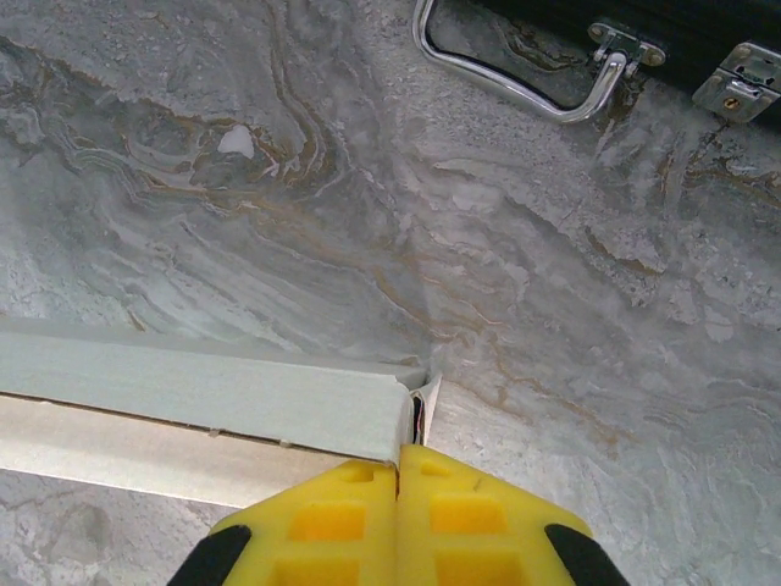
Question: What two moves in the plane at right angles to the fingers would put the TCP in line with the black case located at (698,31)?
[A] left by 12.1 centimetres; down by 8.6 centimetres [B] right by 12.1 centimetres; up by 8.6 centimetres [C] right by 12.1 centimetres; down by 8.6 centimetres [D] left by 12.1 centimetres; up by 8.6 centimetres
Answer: B

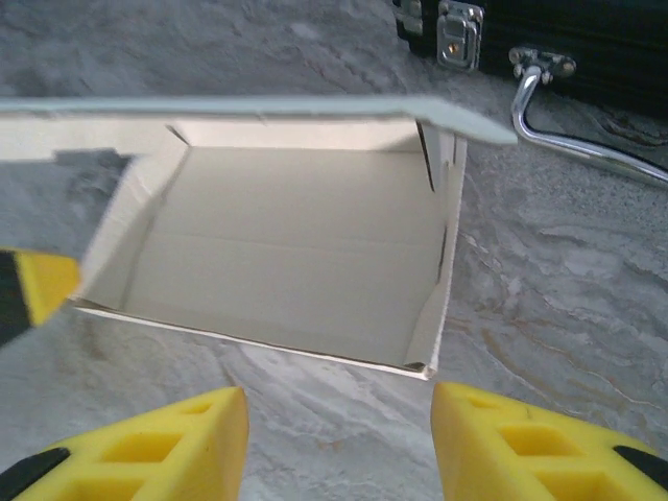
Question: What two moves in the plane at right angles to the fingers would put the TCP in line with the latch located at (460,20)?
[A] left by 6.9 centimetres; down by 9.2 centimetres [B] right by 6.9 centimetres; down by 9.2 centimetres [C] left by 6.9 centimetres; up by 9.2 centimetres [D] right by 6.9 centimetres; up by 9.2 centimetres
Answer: D

